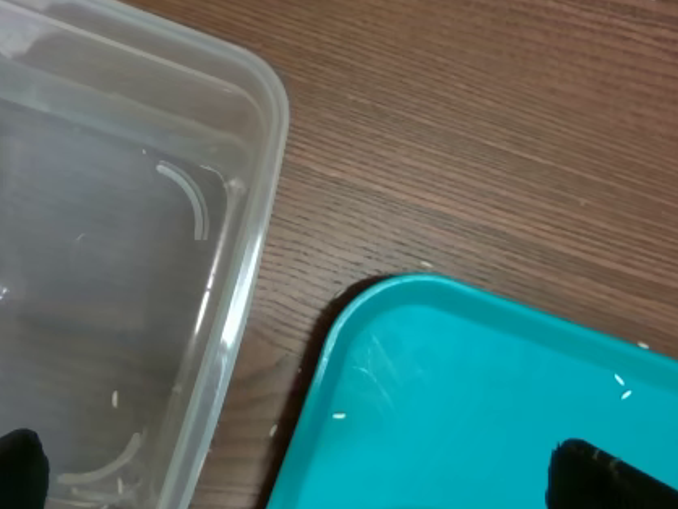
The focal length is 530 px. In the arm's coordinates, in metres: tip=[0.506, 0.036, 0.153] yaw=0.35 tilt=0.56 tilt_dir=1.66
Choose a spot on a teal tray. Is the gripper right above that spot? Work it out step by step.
Teal tray: pixel (463, 380)
Where the gripper would land: (243, 372)
Gap right in the picture ≈ 0.108 m
Gap up in the picture ≈ -0.004 m
Picture right, in the arm's axes = (cos(yaw), sin(yaw)) = (cos(0.35), sin(0.35)) = (0.939, 0.343)
Picture up, in the arm's axes = (-sin(yaw), cos(yaw)) = (-0.343, 0.939)
Move = gap right × picture right + gap up × picture up = 0.108 × (0.939, 0.343) + (-0.004) × (-0.343, 0.939) = (0.103, 0.033) m
Target = tip + move = (0.506, 0.036) + (0.103, 0.033) = (0.609, 0.069) m
Length of the move = √(0.103² + 0.033²) = 0.108 m
Lined up (within 0.02 m)? 0.108 ≥ 0.02, so no
